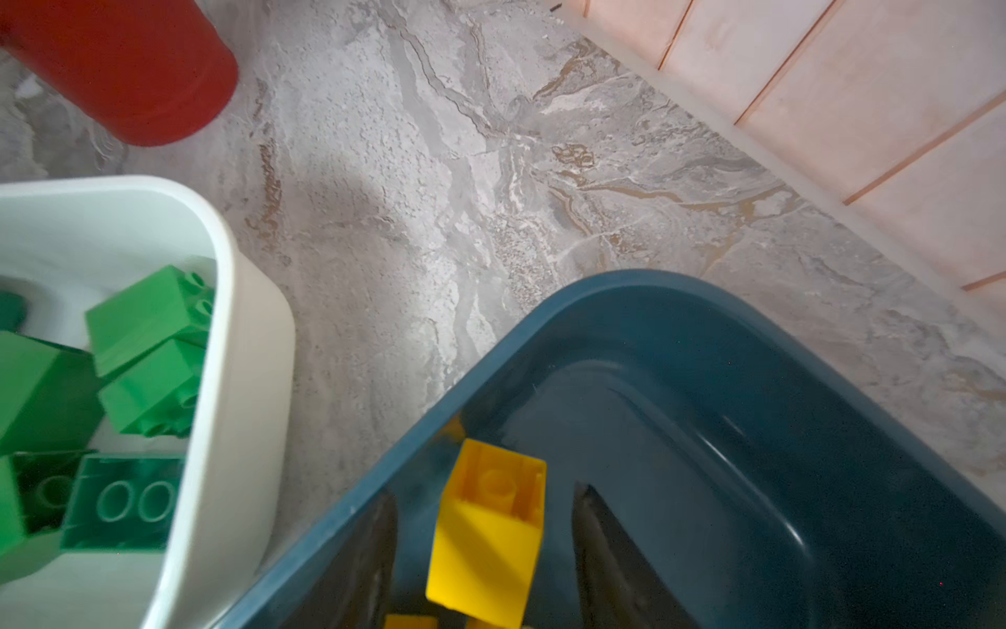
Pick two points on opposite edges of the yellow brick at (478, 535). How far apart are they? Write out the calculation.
True span ≈ 3.4 cm
Opposite edges: (435, 528), (540, 546)
Span in the image = √((540 - 435)² + (546 - 528)²) = 107 px
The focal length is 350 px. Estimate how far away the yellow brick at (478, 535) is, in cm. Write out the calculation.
Distance = focal length × true span / span in the image = 350 × 3.4 / 107 = 11.1 cm
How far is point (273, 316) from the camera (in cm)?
14.3
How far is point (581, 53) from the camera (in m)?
0.228
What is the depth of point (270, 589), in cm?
8.7
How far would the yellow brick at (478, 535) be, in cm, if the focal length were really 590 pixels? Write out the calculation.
Distance = focal length × true span / span in the image = 590 × 3.4 / 107 = 18.7 cm
